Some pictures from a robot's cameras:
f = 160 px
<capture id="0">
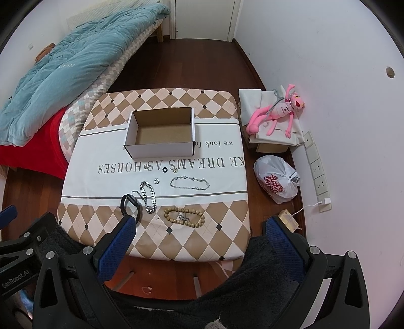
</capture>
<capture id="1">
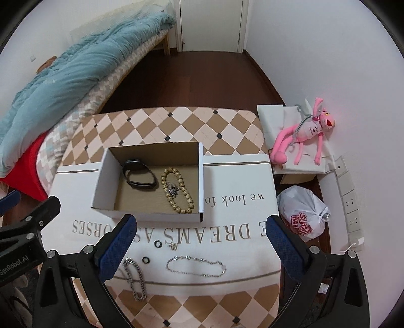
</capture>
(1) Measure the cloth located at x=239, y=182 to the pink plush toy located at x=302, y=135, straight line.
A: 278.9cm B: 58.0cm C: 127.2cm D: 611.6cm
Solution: B: 58.0cm
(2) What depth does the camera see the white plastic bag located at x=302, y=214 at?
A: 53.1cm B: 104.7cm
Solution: A: 53.1cm
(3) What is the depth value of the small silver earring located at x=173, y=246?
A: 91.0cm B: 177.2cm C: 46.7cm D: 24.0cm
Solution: D: 24.0cm
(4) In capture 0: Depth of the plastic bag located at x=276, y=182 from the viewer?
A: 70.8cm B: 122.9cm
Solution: A: 70.8cm
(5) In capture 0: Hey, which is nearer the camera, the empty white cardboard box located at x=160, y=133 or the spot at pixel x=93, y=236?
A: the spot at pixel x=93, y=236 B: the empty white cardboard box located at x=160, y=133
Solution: A: the spot at pixel x=93, y=236
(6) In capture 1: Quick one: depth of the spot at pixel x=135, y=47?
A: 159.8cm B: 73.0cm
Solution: B: 73.0cm
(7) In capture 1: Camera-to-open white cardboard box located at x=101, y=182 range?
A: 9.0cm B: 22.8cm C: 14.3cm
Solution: B: 22.8cm
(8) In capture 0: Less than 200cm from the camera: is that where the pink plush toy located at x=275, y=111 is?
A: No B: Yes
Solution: B: Yes
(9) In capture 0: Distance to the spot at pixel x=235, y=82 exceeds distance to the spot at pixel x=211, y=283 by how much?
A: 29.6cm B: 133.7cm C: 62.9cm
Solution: C: 62.9cm
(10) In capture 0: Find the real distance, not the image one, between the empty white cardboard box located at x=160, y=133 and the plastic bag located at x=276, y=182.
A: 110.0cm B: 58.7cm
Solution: B: 58.7cm
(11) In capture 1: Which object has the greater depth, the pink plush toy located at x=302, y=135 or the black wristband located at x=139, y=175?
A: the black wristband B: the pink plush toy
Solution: B: the pink plush toy
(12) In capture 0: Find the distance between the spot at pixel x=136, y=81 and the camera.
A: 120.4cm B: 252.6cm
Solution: A: 120.4cm
